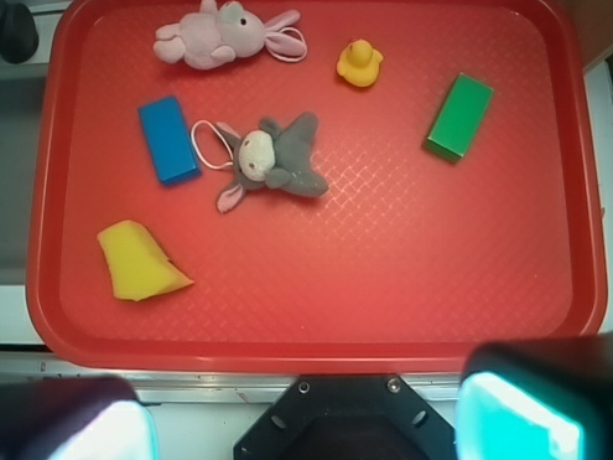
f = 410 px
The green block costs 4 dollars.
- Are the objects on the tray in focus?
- Yes, the objects on the tray look fairly sharp.
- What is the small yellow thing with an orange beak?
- A toy duck
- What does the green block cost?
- 4 dollars
- For this image, determine the depth of the pink bunny located at (217,35). Round it. Spell it out.
- Thirty-six centimetres
- In three-dimensional space, how far apart are the spot at (78,68) and the spot at (591,282)? Round it. Spell it out.
- Forty-nine centimetres
- What's the camera's distance to the spot at (52,320)? Round it. Spell it out.
- Thirty-three centimetres
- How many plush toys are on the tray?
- There are two plush toys on the tray.
- Checking: how far is the spot at (354,184) from the pink bunny located at (217,35)? Round it. Spell it out.
- Eighteen centimetres
